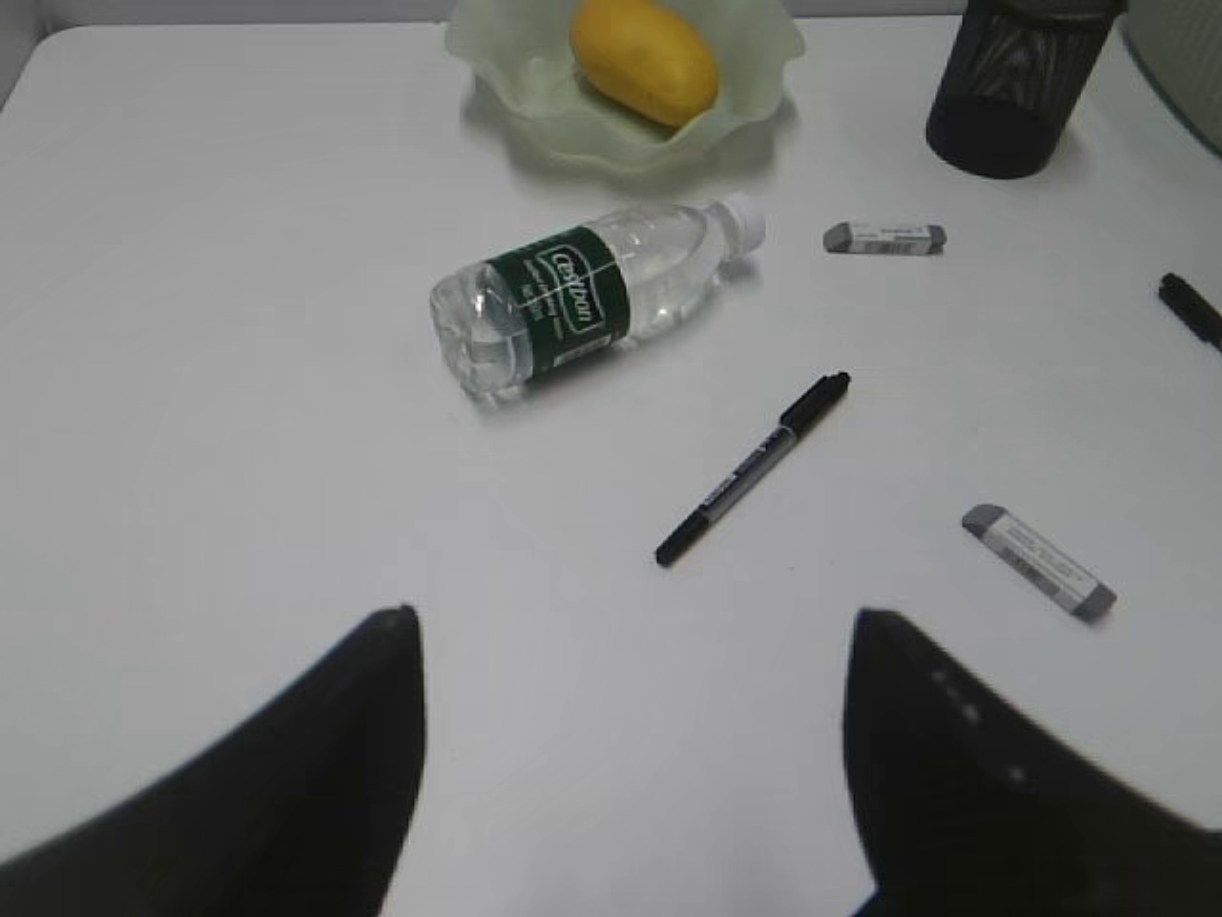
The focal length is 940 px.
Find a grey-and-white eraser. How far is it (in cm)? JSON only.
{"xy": [846, 237], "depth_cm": 52.0}
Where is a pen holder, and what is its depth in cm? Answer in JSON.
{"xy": [1024, 56], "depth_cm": 51.5}
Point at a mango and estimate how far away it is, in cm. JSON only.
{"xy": [642, 56], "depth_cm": 55.5}
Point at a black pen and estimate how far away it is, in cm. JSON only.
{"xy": [829, 390], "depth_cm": 45.1}
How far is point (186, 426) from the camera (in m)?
0.433
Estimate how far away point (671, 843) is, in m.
0.328
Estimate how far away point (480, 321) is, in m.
0.419
